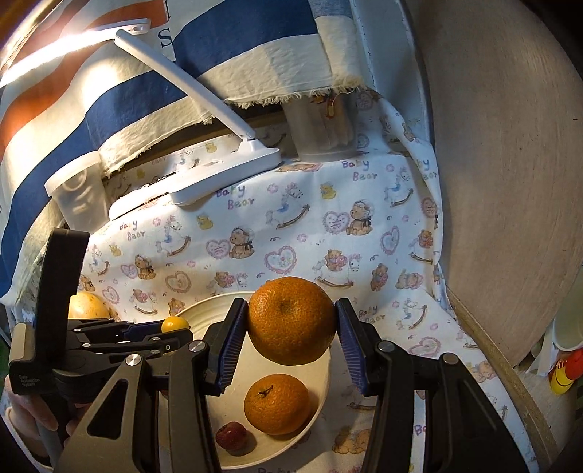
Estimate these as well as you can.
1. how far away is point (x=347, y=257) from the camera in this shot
~0.236 metres
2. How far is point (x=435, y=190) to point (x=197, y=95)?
~0.269 metres
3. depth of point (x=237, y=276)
~0.256 metres
